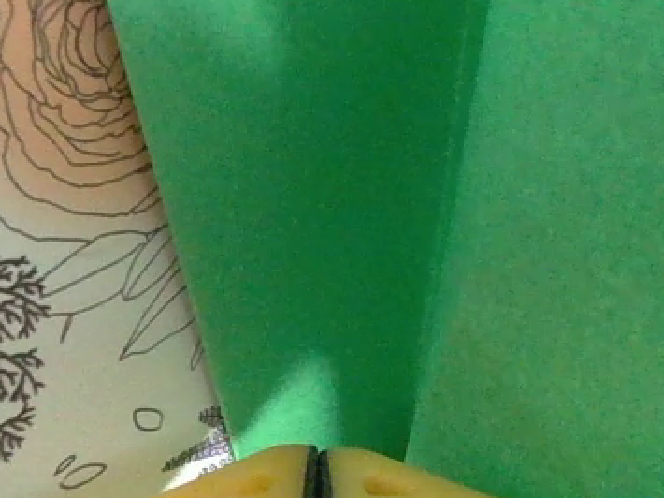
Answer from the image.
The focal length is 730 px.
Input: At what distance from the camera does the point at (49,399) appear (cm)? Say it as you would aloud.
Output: Eight centimetres
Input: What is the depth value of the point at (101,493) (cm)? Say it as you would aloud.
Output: Nine centimetres
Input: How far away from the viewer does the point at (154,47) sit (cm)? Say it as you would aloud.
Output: Eight centimetres
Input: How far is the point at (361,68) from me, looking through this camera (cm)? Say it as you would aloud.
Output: Nine centimetres
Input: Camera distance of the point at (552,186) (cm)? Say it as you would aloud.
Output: Seven centimetres
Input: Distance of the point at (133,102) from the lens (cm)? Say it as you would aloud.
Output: Eight centimetres
